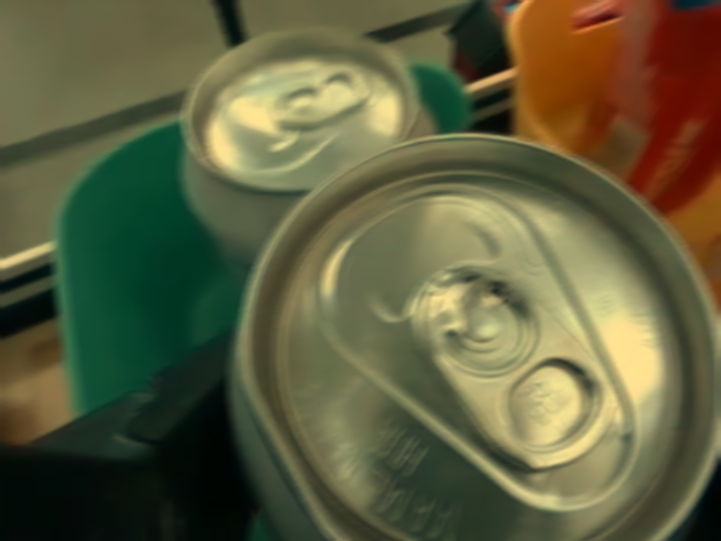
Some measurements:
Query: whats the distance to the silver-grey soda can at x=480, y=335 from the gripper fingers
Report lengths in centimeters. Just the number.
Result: 3.7
